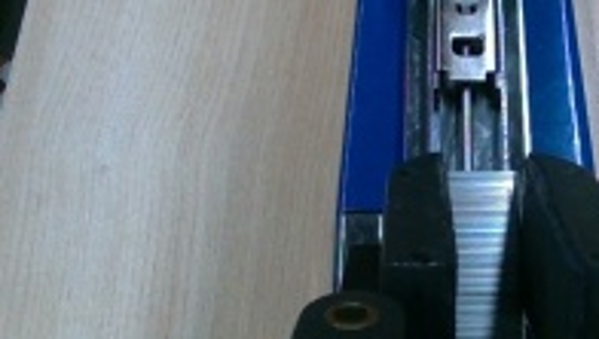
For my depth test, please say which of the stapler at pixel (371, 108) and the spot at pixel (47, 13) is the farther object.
spot at pixel (47, 13)
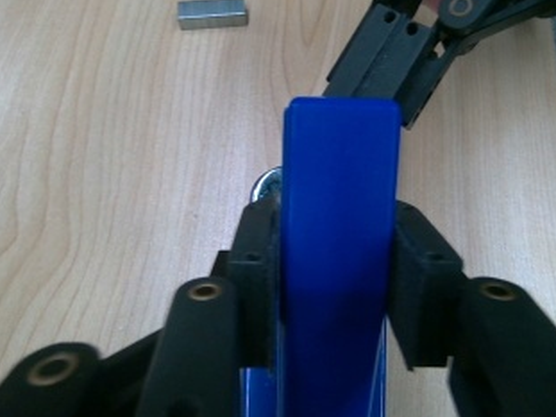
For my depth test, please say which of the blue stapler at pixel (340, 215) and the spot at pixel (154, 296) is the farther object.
spot at pixel (154, 296)
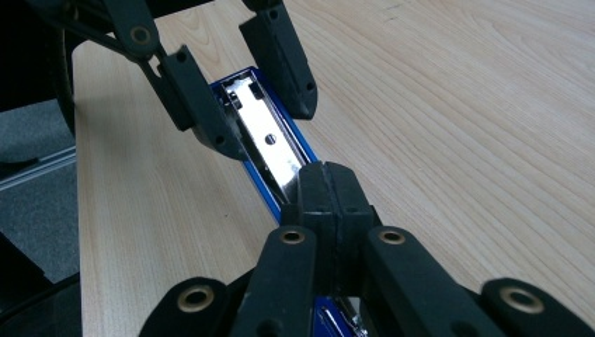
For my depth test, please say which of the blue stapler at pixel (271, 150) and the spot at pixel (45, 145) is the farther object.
spot at pixel (45, 145)
